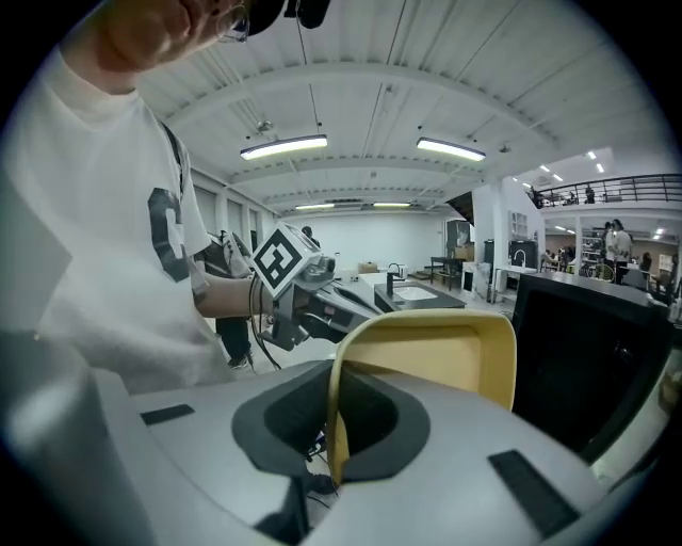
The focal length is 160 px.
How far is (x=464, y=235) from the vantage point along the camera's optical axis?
416.2 cm

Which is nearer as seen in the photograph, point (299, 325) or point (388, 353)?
point (388, 353)

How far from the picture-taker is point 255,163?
2.456 m

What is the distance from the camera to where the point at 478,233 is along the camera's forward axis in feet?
10.759

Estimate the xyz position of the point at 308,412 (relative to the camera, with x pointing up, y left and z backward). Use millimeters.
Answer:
(-77, 18, -77)

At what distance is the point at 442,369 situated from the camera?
5.02 inches

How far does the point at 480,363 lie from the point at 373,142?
3.239 meters

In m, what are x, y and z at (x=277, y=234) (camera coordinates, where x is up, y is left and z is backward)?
(0.052, 0.071, -0.175)

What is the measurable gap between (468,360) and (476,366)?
0.054ft

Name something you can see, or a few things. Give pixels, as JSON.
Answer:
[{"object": "fridge", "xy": [597, 351]}]

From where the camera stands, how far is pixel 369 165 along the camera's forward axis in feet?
9.102

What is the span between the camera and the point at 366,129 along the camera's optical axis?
191.9 centimetres

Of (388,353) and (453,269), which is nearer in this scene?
(388,353)

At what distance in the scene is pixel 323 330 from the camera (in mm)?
195

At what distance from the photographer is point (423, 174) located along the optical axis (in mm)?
3152

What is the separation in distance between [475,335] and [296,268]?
0.205m

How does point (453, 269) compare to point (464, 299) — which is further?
point (453, 269)

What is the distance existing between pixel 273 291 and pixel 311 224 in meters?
4.998
